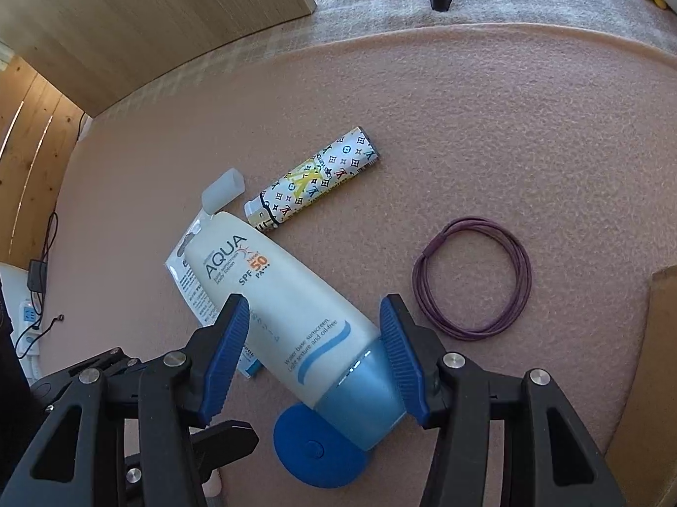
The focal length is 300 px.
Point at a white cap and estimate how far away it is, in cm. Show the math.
Position in the image: (223, 191)
Endpoints: (201, 206), (243, 176)
Span in pixels = sqrt((243 - 201)^2 + (206 - 176)^2) = 52 px
Physical span ≈ 3.5 cm
Depth = focal length * physical span / span in pixels = 300 * 3.5 / 52 = 20.2 cm
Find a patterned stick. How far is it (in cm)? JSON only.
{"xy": [316, 180], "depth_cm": 15.7}
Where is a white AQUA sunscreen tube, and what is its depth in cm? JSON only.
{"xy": [271, 289], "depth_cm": 13.0}
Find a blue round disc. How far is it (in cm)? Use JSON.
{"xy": [316, 447], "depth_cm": 11.4}
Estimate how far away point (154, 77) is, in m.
0.35
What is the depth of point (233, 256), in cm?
14.6
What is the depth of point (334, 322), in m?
0.12
